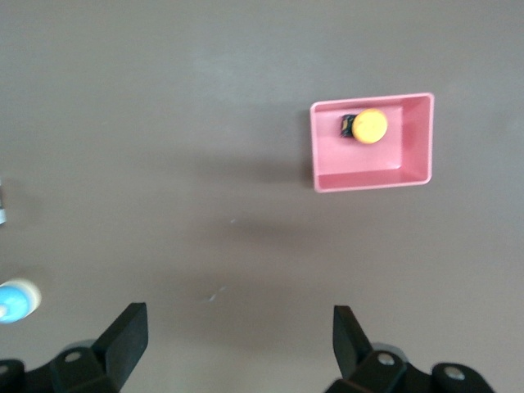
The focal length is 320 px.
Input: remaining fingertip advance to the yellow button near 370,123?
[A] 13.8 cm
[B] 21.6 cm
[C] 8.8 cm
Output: [B]
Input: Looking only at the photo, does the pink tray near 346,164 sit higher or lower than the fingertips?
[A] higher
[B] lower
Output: [A]
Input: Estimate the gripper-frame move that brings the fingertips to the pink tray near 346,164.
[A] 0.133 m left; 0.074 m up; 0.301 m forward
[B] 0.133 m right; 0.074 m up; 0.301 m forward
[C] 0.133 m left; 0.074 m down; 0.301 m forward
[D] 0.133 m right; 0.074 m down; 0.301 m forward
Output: [B]
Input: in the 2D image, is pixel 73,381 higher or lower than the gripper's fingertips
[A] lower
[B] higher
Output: [A]
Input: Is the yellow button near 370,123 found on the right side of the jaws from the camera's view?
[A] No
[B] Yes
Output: [B]
